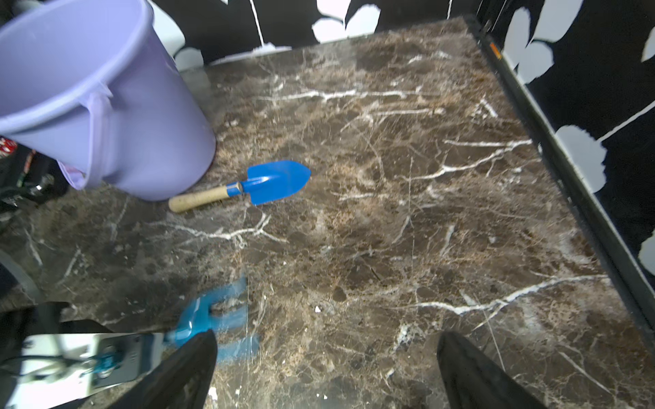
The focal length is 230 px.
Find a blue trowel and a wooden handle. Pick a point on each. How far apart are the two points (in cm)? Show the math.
Blue trowel: pixel (276, 179), depth ≈ 34.2 cm
Wooden handle: pixel (189, 200), depth ≈ 33.5 cm
Difference across the image ≈ 12.9 cm
Depth difference = 34.2 − 33.5 = 0.7 cm
Distance = √(difference across the image² + depth difference²) = √(12.9² + 0.7²) = 12.9 cm
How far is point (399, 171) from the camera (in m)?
0.33
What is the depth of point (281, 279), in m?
0.29
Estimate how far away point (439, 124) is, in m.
0.36
